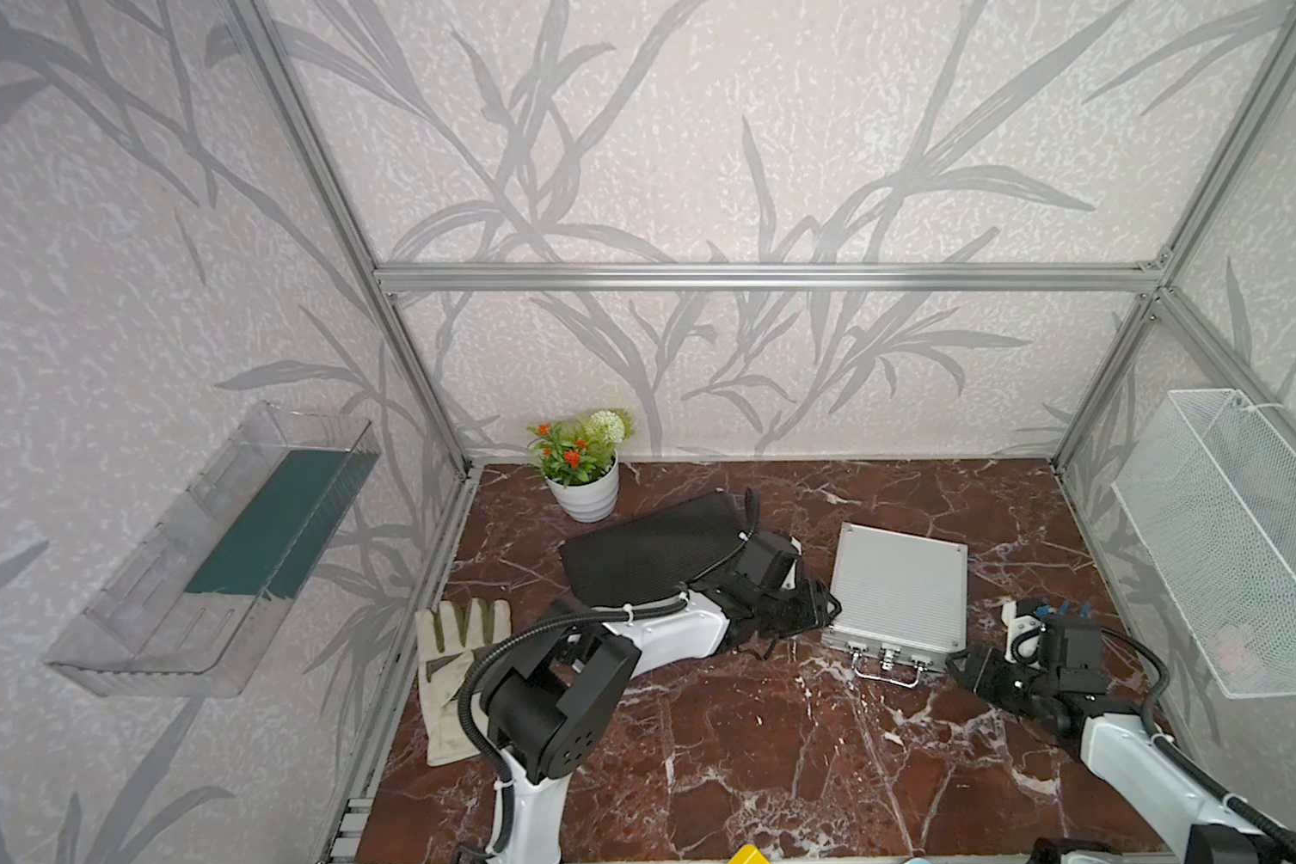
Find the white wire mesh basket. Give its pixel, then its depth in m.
(1281, 581), 0.639 m
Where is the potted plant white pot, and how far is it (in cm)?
(578, 456), 102.9 cm
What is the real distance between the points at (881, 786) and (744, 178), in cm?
84.9
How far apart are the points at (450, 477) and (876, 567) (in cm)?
84.8
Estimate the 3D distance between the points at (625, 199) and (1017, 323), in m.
0.66
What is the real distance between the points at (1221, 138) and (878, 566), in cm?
72.6
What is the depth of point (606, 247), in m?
0.94
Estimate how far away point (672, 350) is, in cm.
108.7
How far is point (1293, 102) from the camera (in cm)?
76.4
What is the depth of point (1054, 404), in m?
1.18
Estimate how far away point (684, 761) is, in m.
0.87
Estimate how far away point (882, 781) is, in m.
0.85
